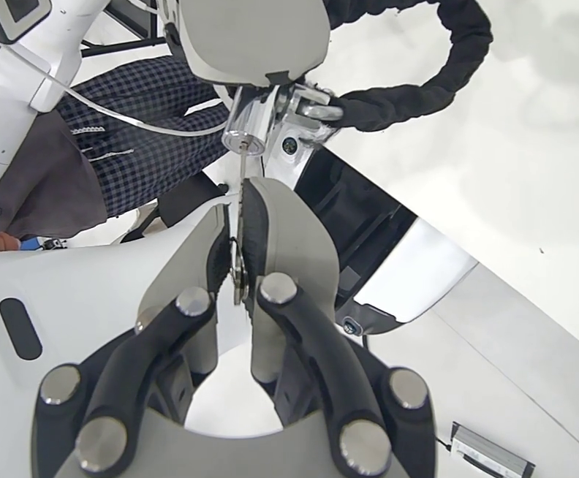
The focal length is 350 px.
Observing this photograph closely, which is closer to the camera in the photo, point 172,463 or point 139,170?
point 172,463

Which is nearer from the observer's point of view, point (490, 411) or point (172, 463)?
point (172, 463)

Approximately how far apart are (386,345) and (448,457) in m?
0.608

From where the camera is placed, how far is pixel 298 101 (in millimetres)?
141

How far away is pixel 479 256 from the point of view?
0.483 metres

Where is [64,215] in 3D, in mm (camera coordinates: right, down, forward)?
(-535, -51, 767)

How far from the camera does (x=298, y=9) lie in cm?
13.0

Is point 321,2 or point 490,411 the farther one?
point 490,411

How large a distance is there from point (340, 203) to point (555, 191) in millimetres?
553

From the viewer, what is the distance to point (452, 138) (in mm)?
432

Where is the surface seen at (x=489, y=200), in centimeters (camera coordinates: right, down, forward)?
(23.9, -4.6, 44.1)

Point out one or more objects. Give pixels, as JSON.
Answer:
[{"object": "thin key blade", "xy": [240, 172]}]

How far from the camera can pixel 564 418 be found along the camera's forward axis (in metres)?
1.218

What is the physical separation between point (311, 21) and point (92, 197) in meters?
0.804

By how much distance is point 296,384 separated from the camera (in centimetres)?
7.9

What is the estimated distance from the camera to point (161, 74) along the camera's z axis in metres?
0.884

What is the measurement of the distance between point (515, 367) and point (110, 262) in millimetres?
1337

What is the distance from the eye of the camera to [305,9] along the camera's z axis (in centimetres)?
13.1
